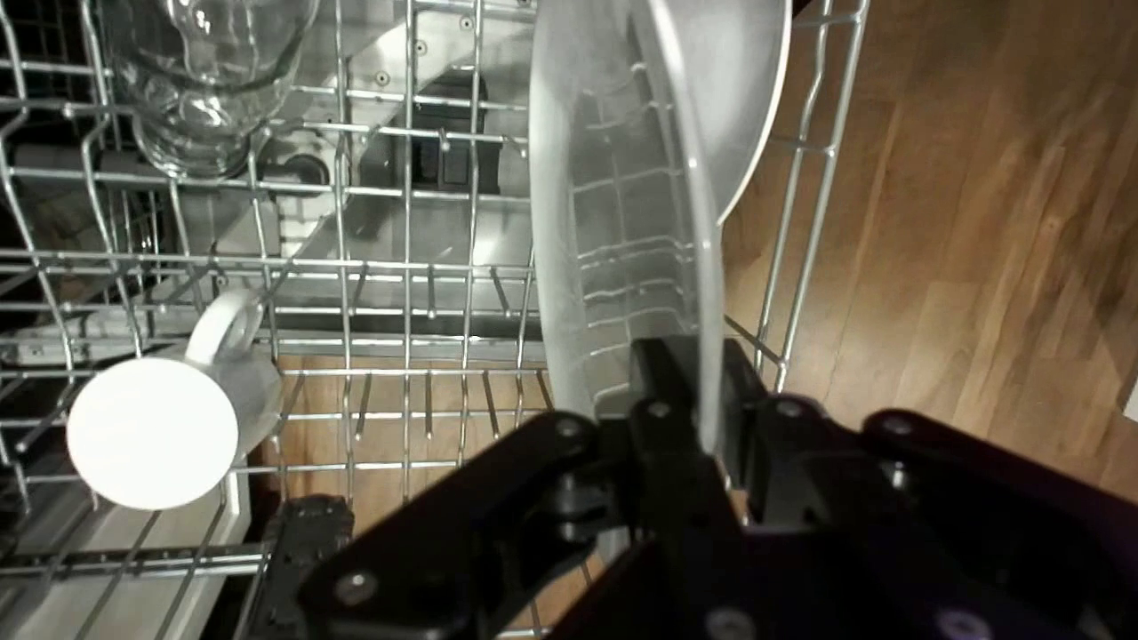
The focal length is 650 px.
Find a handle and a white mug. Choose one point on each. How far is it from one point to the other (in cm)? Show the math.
Handle: at (227, 325), depth ≈ 35.8 cm
White mug: at (172, 412), depth ≈ 34.0 cm
Gap across the image ≈ 4.9 cm
Depth gap = 35.8 - 34.0 = 1.8 cm
Straight-line distance = √(gap across the image² + depth gap²) = √(4.9² + 1.8²) = 5.2 cm
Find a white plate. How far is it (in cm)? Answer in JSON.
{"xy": [622, 196], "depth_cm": 21.0}
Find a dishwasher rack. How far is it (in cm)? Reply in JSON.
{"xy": [401, 312], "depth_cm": 45.5}
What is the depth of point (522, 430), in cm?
12.1
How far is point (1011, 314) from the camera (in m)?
1.29
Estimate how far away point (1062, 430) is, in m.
1.42
